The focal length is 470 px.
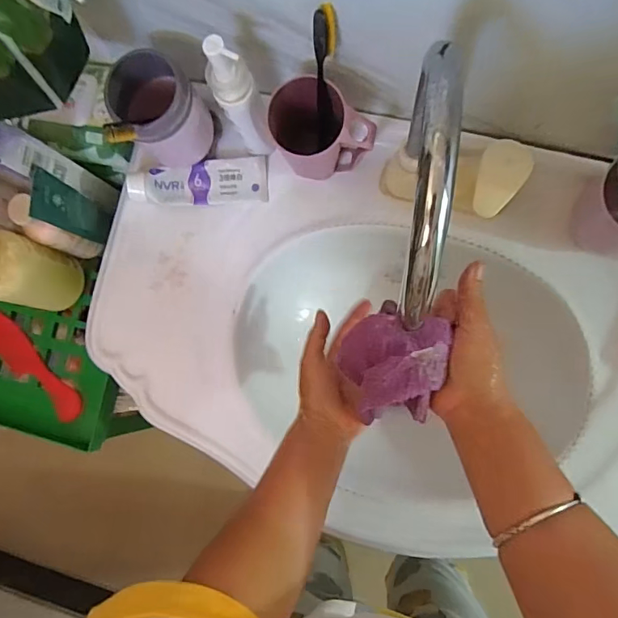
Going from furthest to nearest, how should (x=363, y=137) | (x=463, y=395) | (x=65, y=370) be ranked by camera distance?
(x=65, y=370), (x=363, y=137), (x=463, y=395)

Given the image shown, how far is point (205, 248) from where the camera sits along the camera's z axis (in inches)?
23.24

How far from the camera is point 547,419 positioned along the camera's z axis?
1.714 ft

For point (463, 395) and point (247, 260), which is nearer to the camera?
point (463, 395)

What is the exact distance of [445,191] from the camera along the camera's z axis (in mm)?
273

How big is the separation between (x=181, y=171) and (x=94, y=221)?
13.3cm

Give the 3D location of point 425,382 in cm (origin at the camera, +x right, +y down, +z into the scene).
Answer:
(8.9, 5.6, 35.8)

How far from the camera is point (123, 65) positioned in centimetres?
49.4

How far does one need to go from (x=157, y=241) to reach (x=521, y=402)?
0.471 meters

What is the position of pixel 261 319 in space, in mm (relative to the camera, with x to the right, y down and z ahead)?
(-62, 14, 618)

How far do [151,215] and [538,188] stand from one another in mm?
454

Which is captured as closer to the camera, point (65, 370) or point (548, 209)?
point (548, 209)

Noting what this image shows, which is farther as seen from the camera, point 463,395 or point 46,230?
point 46,230

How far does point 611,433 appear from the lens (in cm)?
50.9

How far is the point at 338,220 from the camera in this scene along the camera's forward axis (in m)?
0.576

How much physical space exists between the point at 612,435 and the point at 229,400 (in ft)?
1.423

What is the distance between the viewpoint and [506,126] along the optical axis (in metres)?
0.523

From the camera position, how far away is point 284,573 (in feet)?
1.143

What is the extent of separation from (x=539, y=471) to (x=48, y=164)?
0.591m

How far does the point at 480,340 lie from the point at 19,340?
2.221 ft

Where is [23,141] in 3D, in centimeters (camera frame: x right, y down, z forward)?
(-30.5, -17.8, 51.7)

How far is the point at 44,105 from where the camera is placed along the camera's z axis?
1.472 feet

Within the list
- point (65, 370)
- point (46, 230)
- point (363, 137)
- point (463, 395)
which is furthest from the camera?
point (65, 370)
